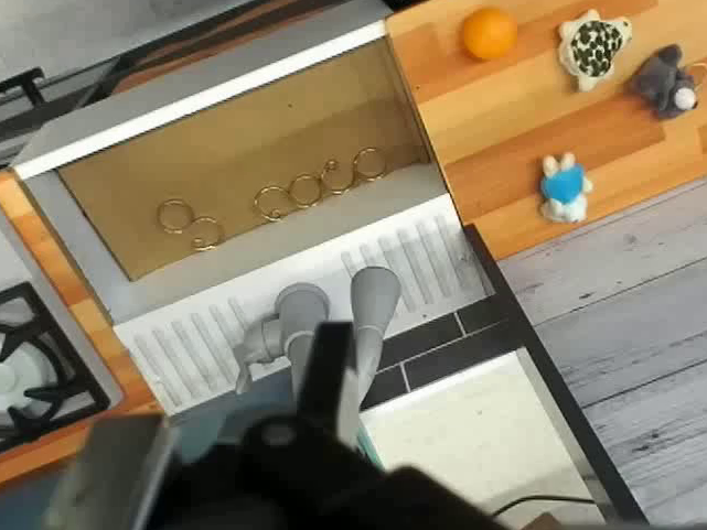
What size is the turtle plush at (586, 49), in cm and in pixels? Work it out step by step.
Actual size ≈ 6.9 cm
Endpoints: (564, 65), (628, 21)
Apparent size = √((628 - 564)² + (65 - 21)²) = 78 px
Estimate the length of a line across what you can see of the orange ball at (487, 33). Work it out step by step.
Actual size ≈ 4.7 cm
Endpoints: (461, 33), (516, 33)
Apparent size = 516 - 461 = 55 px
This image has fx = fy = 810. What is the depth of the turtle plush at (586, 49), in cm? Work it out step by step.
Depth = focal length × actual size / apparent size = 810 × 6.9 / 78 = 71.7 cm
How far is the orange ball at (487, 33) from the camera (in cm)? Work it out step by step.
Depth = focal length × actual size / apparent size = 810 × 4.7 / 55 = 69.2 cm
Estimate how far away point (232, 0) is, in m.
1.134
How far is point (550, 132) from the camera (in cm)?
77.1
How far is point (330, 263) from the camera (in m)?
0.767
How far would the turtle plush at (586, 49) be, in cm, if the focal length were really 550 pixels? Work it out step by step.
Depth = focal length × actual size / apparent size = 550 × 6.9 / 78 = 48.7 cm
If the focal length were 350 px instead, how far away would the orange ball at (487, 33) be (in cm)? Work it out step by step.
Depth = focal length × actual size / apparent size = 350 × 4.7 / 55 = 29.9 cm
